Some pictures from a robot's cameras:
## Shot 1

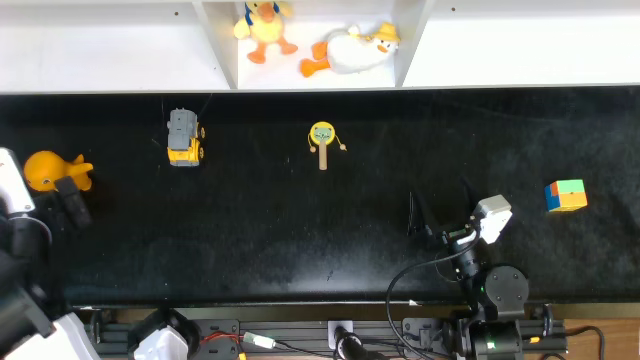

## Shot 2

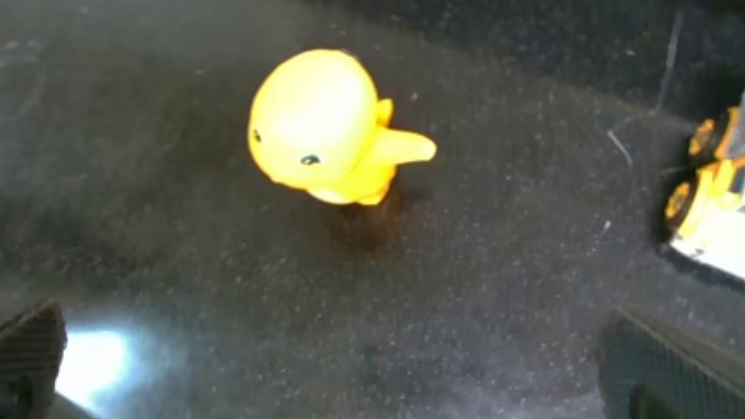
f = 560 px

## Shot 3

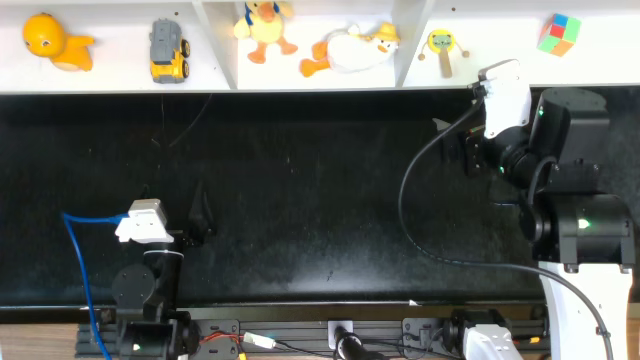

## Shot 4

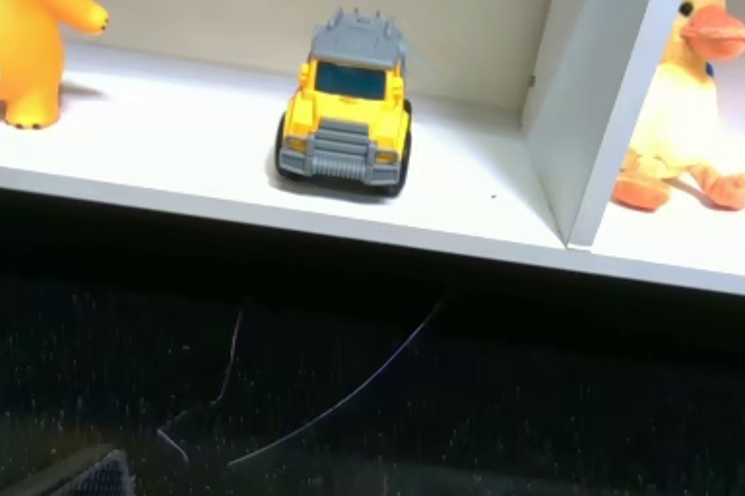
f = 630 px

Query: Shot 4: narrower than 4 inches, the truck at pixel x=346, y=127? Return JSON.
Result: {"value": true}
